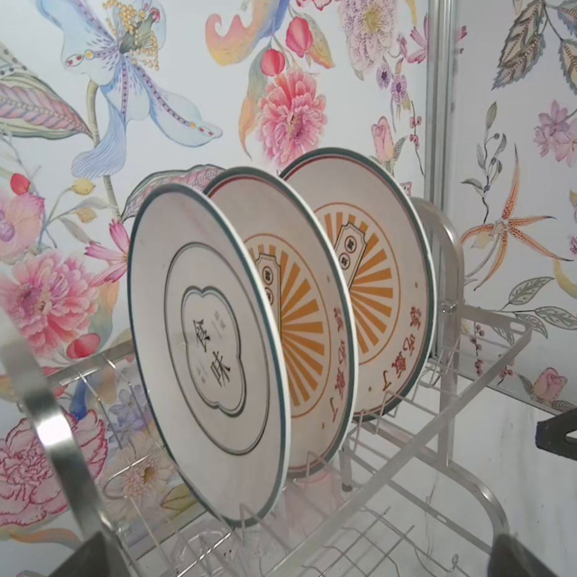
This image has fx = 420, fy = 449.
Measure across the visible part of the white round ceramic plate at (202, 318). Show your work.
Real size ~ 18.9 cm
Edge pixels: (173, 183), (245, 524)
Size in pixels = sqrt((245 - 173)**2 + (524 - 183)**2) = 349 px
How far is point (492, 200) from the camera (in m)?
0.760
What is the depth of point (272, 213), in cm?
25.9
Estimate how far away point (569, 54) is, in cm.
60.3
